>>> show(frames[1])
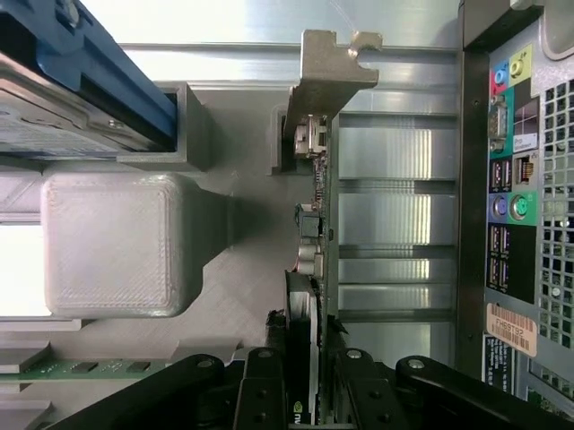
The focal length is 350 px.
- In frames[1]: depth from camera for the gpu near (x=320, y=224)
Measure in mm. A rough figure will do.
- 141 mm
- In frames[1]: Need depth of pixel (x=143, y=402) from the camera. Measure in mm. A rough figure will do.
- 82 mm
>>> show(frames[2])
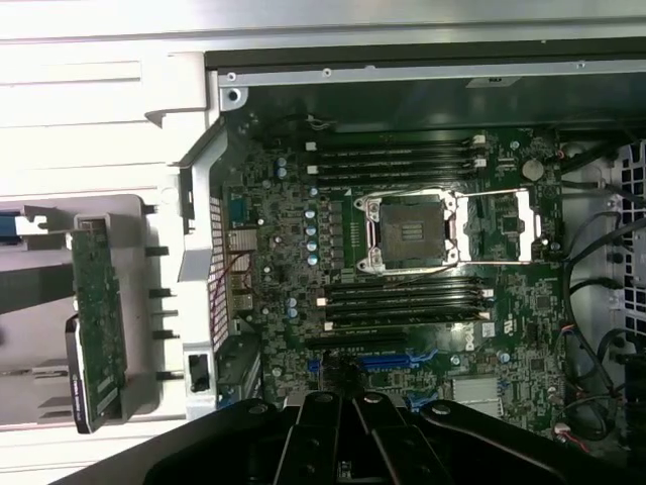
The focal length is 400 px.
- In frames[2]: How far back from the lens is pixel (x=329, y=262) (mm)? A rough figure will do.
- 360 mm
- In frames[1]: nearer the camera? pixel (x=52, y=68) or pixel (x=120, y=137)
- Pixel (x=52, y=68)
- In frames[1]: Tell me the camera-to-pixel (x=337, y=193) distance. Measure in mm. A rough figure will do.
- 210 mm
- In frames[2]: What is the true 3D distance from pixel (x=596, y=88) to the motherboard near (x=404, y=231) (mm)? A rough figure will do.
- 172 mm
